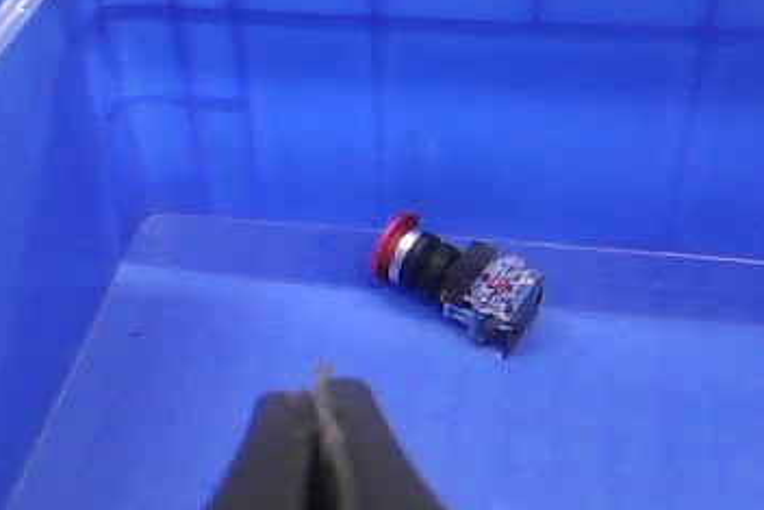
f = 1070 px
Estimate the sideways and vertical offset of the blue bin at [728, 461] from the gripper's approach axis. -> 0.169 m right and 0.189 m down
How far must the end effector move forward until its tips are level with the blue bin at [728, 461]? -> 0.269 m
